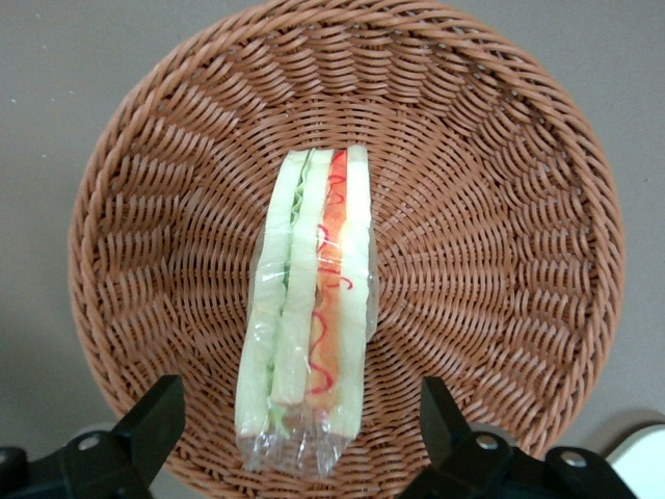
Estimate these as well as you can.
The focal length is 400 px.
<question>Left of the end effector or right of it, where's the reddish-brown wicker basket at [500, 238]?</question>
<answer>Right, that's it.</answer>
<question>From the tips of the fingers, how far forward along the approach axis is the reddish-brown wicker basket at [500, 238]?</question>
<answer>9.4 centimeters ahead.</answer>
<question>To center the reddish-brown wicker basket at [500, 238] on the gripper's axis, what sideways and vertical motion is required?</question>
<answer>The gripper should go 11.5 centimeters right and 4.7 centimeters up.</answer>
